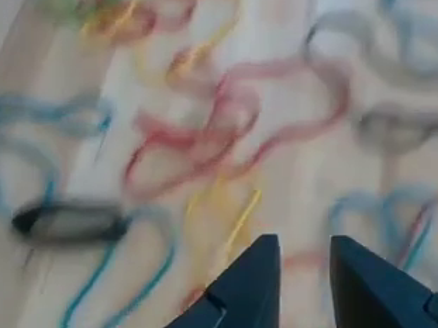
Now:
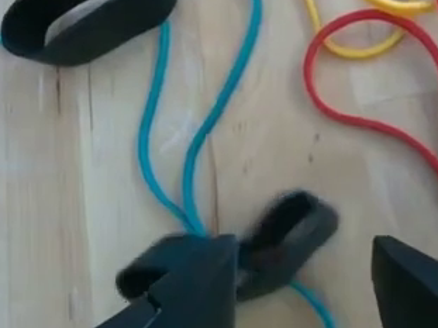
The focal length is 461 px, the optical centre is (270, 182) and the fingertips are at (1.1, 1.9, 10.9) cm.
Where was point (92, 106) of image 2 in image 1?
[46, 279]
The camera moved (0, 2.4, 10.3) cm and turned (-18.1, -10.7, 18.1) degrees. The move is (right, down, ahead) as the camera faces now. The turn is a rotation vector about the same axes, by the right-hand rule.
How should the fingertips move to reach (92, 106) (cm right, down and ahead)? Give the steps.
Match in image 1: (46, 279)
Lens distortion: small
Corrected for the turn = (46, 279) rotated by (18.1, 10.7, -18.1) degrees = (164, 178)
Disparity in x = 164 - 92 = 72 px
Pixels from centre = 164 - 270 = -106 px
Depth = (focal length × move right - pixels from centre × move ahead) / disparity = (461 × 0 - (-106) × 10.3) / 72 = (0 - (-1091.8)) / 72 = 1091.8 / 72 = 15.2 cm
Right of the camera = (x - centre x) × depth / focal length = (92 - 270) × 15.2 / 461 = -5.9 cm
Down from the camera = (y - centre y) × depth / focal length = (106 - 182) × 15.2 / 461 = -2.5 cm
Offset = (right, down, depth) - fingertips = (-5.9, -2.5, 15.2) - (1.1, 1.9, 10.9) = (-7.0, -4.4, 4.3) cm
Would the fingertips close on that exact spot? no
